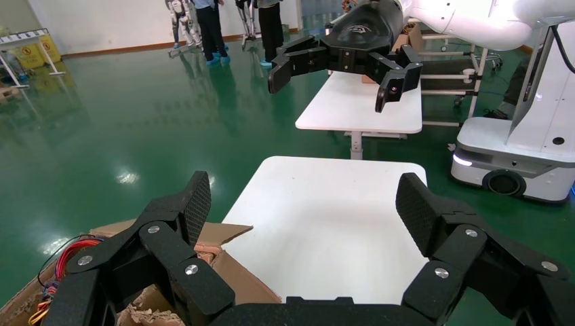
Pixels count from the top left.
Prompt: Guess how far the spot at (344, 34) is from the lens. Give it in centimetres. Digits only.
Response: 37.7

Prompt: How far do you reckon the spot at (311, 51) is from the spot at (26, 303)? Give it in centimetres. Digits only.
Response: 52.6

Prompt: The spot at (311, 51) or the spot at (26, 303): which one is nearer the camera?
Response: spot at (311, 51)

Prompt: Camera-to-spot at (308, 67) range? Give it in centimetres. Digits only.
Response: 36.4

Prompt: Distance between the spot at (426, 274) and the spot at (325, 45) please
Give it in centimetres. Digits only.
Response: 33.4

